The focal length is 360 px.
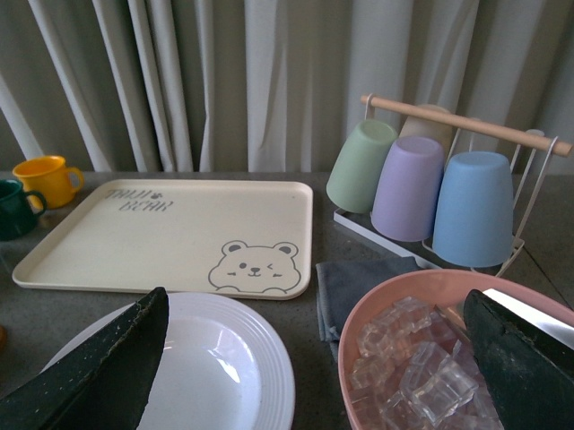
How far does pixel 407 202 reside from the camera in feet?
1.271

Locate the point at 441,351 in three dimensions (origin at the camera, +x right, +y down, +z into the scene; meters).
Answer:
(0.124, 0.107, 0.285)

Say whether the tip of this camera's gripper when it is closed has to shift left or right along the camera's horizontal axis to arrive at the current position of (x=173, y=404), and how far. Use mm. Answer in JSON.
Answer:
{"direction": "left", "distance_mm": 106}

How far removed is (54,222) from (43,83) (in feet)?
0.897

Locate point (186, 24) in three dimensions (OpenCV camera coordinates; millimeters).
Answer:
(-158, -304, 553)

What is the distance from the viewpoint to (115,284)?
1.441 ft

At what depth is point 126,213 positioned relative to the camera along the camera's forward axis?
1.877 ft

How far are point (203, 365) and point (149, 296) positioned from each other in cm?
27.4

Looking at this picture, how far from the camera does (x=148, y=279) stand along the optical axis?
0.443 meters

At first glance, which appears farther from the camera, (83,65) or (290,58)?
(83,65)

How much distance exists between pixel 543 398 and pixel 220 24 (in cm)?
61.1

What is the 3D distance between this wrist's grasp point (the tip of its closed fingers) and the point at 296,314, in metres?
0.303

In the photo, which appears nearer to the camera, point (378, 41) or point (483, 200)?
point (483, 200)

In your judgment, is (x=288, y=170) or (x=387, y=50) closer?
(x=387, y=50)

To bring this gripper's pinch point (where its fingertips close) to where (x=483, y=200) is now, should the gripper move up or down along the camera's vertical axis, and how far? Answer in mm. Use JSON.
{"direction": "up", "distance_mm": 40}

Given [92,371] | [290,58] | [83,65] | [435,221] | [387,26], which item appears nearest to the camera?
[92,371]

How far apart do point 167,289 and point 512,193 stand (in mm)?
389

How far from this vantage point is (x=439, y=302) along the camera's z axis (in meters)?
0.311

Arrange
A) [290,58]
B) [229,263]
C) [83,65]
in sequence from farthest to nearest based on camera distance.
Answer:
[83,65] > [290,58] > [229,263]

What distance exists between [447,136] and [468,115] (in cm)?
20.3

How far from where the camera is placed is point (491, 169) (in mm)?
328

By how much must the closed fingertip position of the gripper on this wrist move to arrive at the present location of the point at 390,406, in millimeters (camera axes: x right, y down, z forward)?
(62, 104, 139)

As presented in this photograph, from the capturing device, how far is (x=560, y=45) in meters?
0.557

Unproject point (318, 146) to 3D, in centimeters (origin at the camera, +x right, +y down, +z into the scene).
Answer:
(5.9, -13.6, 66.7)

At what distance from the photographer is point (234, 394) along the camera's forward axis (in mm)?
311

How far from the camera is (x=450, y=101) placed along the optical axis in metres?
0.577

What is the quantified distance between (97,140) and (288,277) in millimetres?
479
